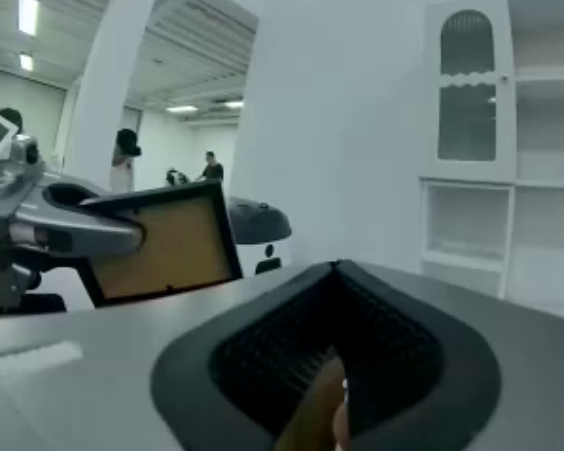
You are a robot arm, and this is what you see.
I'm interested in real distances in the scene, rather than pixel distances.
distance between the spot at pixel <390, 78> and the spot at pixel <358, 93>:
18.2 cm.
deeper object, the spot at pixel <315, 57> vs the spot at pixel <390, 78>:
The spot at pixel <315, 57>.
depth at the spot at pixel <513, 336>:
5.5 cm.
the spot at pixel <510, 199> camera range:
68.0 cm.
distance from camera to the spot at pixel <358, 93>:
124.2 cm.
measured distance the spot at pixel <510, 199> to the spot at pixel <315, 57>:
125.7 cm.
